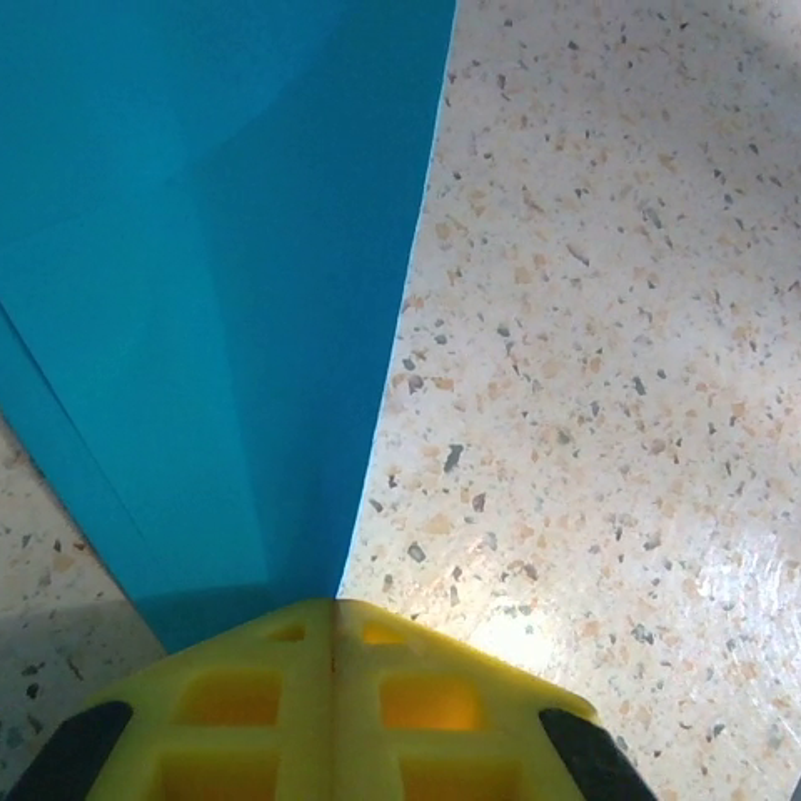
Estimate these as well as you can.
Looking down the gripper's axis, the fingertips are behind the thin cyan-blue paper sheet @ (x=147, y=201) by 37 millimeters.
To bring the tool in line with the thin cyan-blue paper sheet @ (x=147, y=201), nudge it left.
